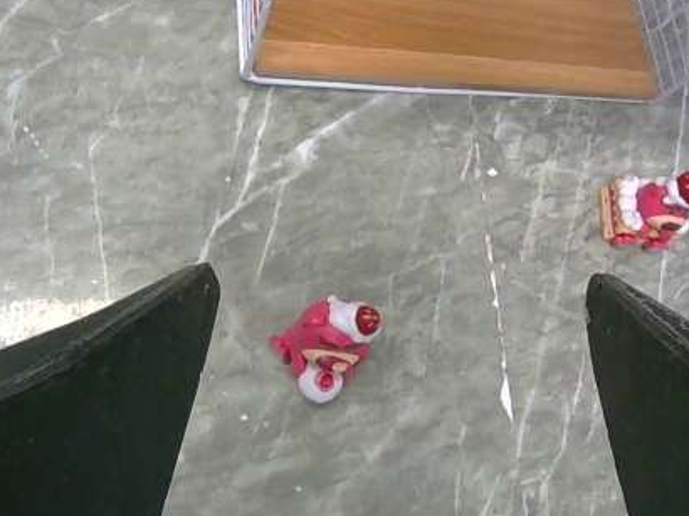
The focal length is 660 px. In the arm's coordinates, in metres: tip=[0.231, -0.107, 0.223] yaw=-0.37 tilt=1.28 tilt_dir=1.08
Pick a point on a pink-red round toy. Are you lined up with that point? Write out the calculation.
Pink-red round toy: pixel (328, 342)
Going straight down, the gripper lands at: (251, 380)
Gap right in the picture ≈ 0.025 m
Gap up in the picture ≈ 0.014 m
Picture right, in the arm's axes = (cos(yaw), sin(yaw)) = (cos(-0.37), sin(-0.37)) = (0.932, -0.362)
Picture up, in the arm's axes = (-sin(yaw), cos(yaw)) = (0.362, 0.932)
Move = gap right × picture right + gap up × picture up = 0.025 × (0.932, -0.362) + 0.014 × (0.362, 0.932) = (0.028, 0.004) m
New position = tip + move = (0.231, -0.107) + (0.028, 0.004) = (0.259, -0.103) m
Length of the move = √(0.028² + 0.004²) = 0.028 m
Lined up (within 0.02 m)? 0.028 ≥ 0.02, so no
